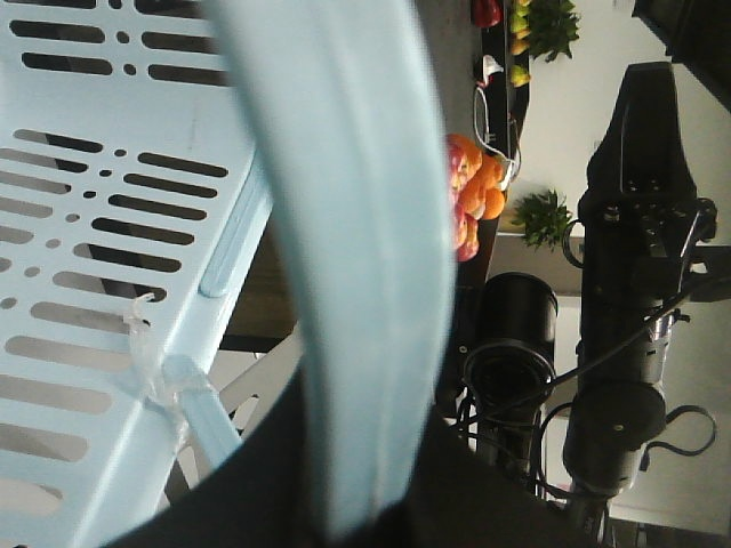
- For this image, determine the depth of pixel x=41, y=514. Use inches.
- 7.2 inches
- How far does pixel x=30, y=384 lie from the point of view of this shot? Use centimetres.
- 21.7 centimetres
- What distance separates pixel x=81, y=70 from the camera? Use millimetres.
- 301 millimetres
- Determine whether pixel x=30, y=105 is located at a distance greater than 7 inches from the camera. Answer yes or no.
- yes
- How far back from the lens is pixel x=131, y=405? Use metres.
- 0.214 metres
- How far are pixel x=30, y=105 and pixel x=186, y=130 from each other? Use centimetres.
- 8.7 centimetres
